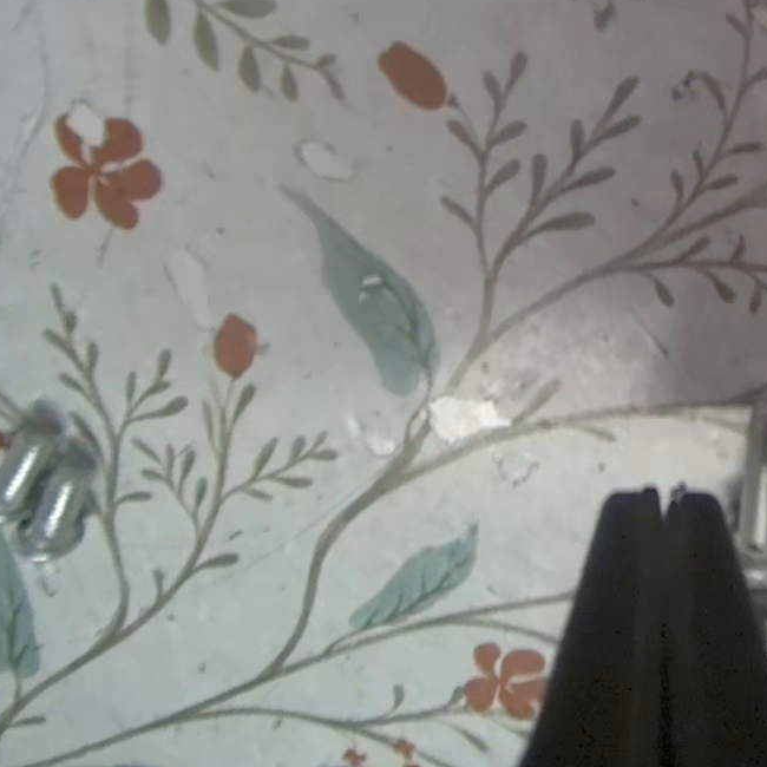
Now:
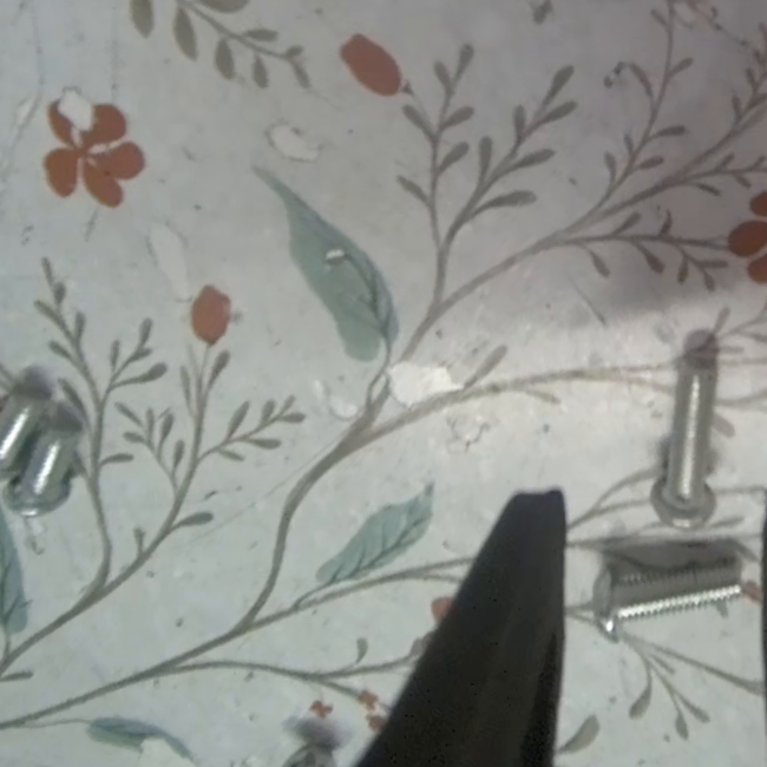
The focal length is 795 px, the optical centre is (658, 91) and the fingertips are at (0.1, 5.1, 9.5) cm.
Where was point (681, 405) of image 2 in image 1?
[753, 443]
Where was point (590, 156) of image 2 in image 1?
[655, 175]
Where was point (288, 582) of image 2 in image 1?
[319, 627]
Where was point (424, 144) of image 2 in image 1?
[470, 162]
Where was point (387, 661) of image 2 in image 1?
[425, 709]
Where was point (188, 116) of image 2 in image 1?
[209, 131]
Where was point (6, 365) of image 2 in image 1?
[13, 398]
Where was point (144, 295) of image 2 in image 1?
[162, 324]
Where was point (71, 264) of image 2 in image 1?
[82, 291]
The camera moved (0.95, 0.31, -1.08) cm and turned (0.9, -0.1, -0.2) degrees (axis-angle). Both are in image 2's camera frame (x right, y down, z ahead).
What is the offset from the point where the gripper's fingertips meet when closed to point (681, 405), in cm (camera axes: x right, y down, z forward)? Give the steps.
Same point in image 1: (753, 443)
Lens distortion: small
Without the rotation = (753, 443) rotated by (-0.9, 0.1, 0.2) degrees = (754, 458)
Shift in x = 754 - 681 = 73 px
Pixels from centre = 754 - 658 = 96 px
Depth = (focal length * move right - pixels from centre * move ahead) / shift = (795 * 0.95 - 96 * (-1.08)) / 73 = (755.25 - (-103.68)) / 73 = 858.93 / 73 = 11.8 cm
Right of the camera: about 0.3 cm
Down from the camera: about 4.3 cm
From the fingertips = (right, down, depth) - fingertips = (0.3, 4.3, 11.8) - (0.1, 5.1, 9.5) = (0.2, -0.8, 2.3) cm
Between the fingers? no
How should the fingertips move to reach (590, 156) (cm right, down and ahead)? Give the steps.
Same point in image 1: (655, 175)
Lens distortion: small
Without the rotation = (655, 175) rotated by (-0.9, 0.1, 0.2) degrees = (656, 188)
Shift in x = 656 - 590 = 66 px
Pixels from centre = 656 - 658 = -2 px
Depth = (focal length * move right - pixels from centre * move ahead) / shift = (795 * 0.95 - (-2) * (-1.08)) / 66 = (755.25 - 2.16) / 66 = 753.09 / 66 = 11.4 cm
Right of the camera = (x - centre x) * depth / focal length = (590 - 658) * 11.4 / 795 = -1.0 cm
Down from the camera = (y - centre y) * depth / focal length = (156 - 91) * 11.4 / 795 = 0.9 cm
From the fingertips = (right, down, depth) - fingertips = (-1.0, 0.9, 11.4) - (0.1, 5.1, 9.5) = (-1.1, -4.2, 1.9) cm
Between the fingers? no
